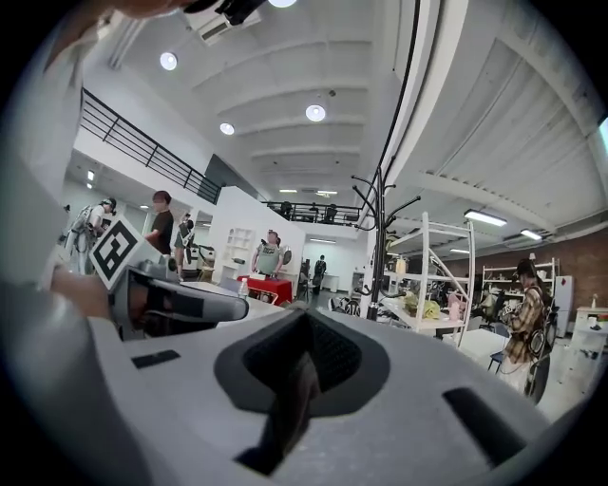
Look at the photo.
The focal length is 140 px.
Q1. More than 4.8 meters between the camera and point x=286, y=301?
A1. No

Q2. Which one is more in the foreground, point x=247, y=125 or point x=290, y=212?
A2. Point x=247, y=125 is nearer.

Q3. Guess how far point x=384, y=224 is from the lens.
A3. I'd say 0.67 meters.

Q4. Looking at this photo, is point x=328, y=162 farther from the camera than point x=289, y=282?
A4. Yes

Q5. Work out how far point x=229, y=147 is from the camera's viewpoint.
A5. Somewhere near 5.29 meters.

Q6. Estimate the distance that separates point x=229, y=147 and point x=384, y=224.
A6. Around 7.13 meters.

